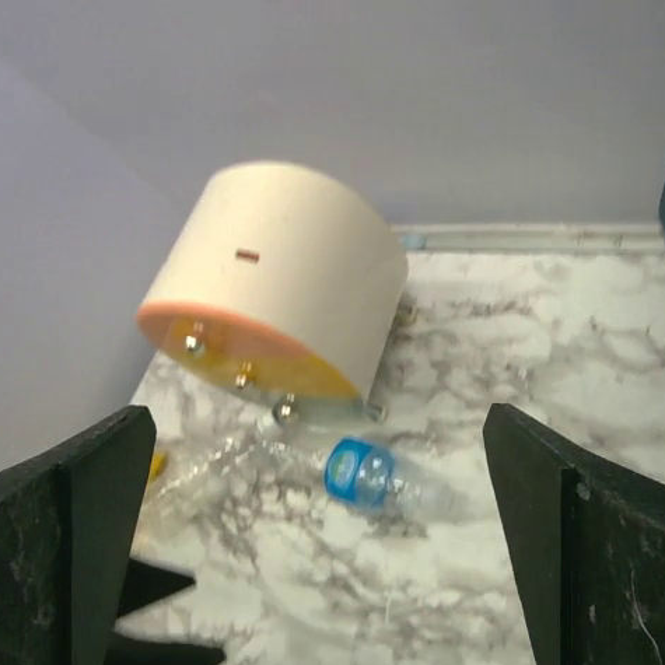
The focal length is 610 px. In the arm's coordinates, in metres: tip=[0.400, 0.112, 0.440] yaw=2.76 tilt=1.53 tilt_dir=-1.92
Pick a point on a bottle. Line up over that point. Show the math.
Bottle: pixel (377, 482)
Going straight down, the gripper lands at: (630, 658)
Offset right in the picture ≈ -0.175 m
Offset up in the picture ≈ 0.159 m
Picture right, in the arm's axes = (cos(yaw), sin(yaw)) = (cos(2.76), sin(2.76)) = (-0.928, 0.372)
Picture up, in the arm's axes = (-sin(yaw), cos(yaw)) = (-0.372, -0.928)
Move = offset right × picture right + offset up × picture up = -0.175 × (-0.928, 0.372) + 0.159 × (-0.372, -0.928) = (0.103, -0.213) m
Target = tip + move = (0.400, 0.112) + (0.103, -0.213) = (0.503, -0.101) m
Length of the move = √(0.103² + (-0.213)²) = 0.237 m
Lined up before the move (within 0.02 m)? 0.237 ≥ 0.02, so no
